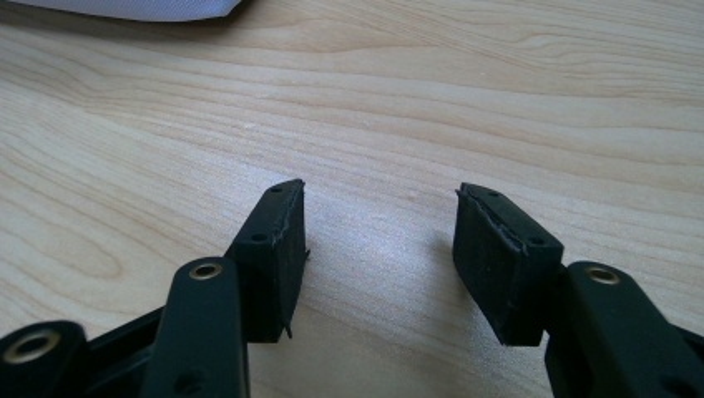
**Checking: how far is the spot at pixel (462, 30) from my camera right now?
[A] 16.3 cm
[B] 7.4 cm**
A

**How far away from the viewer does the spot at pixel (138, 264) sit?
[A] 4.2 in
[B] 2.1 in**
A

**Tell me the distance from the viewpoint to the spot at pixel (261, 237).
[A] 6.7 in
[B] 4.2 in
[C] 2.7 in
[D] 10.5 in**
C

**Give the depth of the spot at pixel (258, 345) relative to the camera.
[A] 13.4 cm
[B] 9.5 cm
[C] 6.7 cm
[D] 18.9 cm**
B

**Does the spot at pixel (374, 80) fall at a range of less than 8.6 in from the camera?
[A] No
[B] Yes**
B

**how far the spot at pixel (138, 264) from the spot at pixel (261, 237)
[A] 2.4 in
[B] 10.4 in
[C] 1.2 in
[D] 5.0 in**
A

